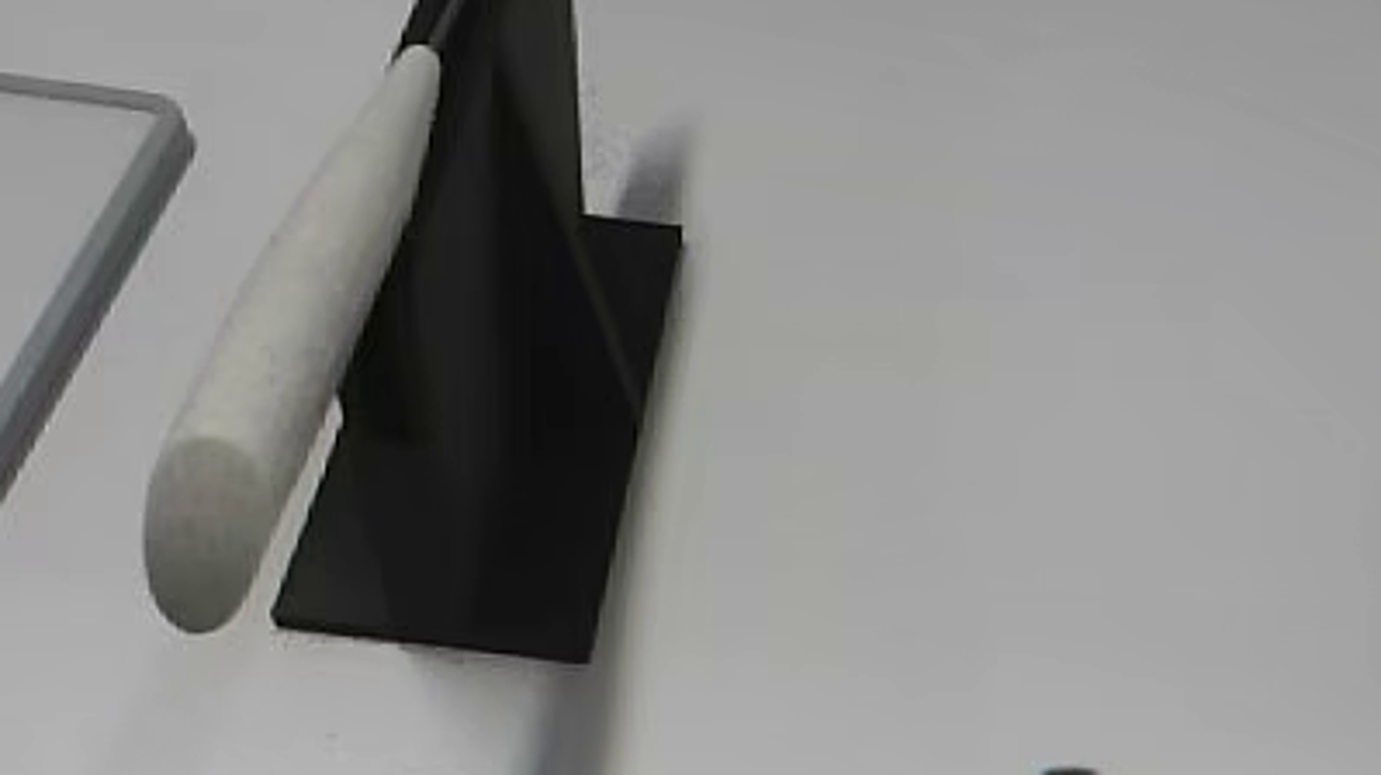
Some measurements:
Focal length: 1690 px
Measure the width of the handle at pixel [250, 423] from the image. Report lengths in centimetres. Somewhere near 2.0 centimetres.
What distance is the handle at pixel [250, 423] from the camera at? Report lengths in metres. Maybe 0.263 metres.
